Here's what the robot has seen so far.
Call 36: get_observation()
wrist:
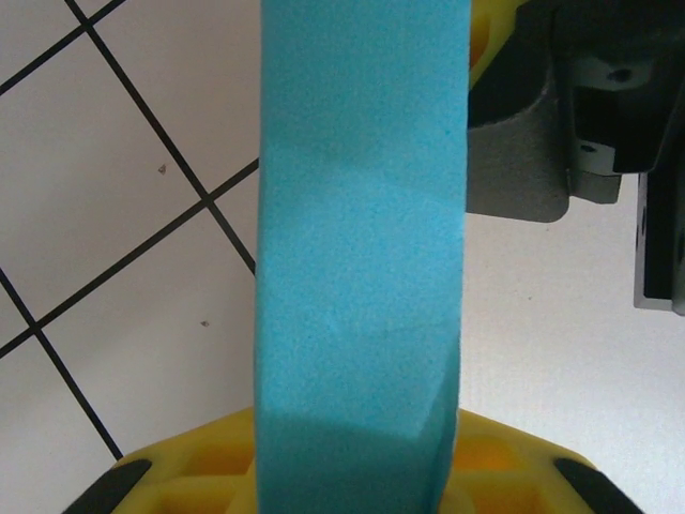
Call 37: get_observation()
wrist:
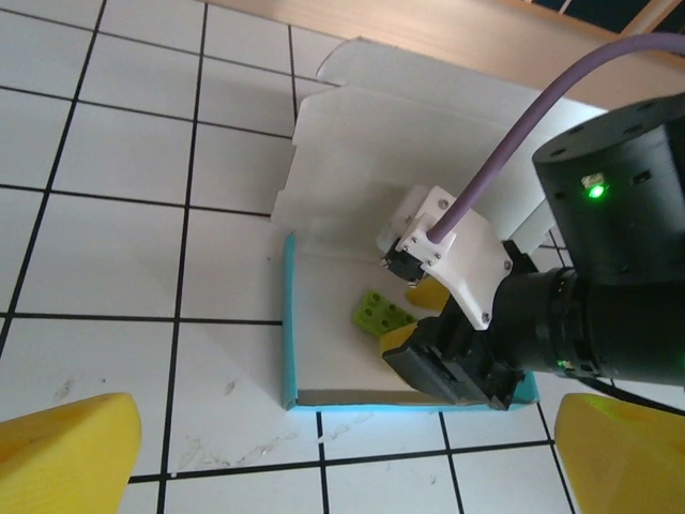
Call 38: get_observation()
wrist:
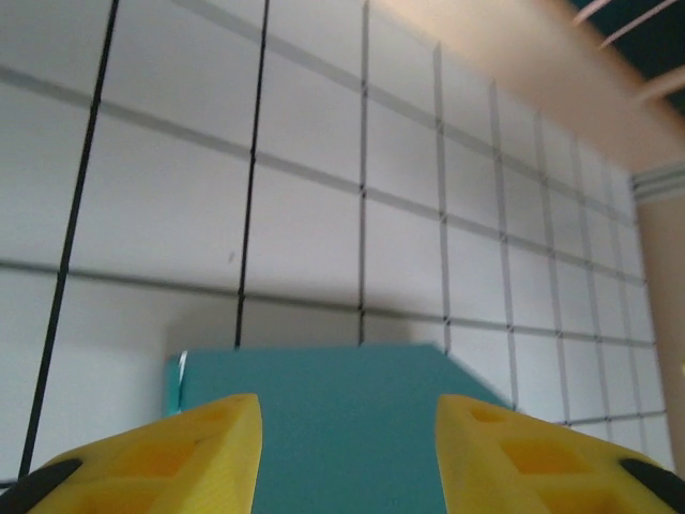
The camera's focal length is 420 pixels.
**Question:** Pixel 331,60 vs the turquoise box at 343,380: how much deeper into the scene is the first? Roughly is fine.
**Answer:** 104 mm

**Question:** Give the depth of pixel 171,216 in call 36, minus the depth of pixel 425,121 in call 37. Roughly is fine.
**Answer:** -81 mm

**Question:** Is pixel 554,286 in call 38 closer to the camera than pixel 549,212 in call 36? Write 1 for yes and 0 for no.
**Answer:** 0

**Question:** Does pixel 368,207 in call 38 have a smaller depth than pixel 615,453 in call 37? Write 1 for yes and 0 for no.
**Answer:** 0

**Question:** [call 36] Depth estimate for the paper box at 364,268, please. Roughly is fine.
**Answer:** 54 mm

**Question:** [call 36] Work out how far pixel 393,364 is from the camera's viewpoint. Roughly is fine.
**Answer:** 54 mm

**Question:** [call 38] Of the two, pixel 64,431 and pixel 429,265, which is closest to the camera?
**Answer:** Pixel 64,431

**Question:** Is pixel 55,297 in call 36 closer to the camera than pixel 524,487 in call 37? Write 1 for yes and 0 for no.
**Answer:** 1

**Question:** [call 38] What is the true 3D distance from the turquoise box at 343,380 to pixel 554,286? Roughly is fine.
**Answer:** 369 mm

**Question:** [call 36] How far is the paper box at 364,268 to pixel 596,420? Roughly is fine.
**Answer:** 172 mm

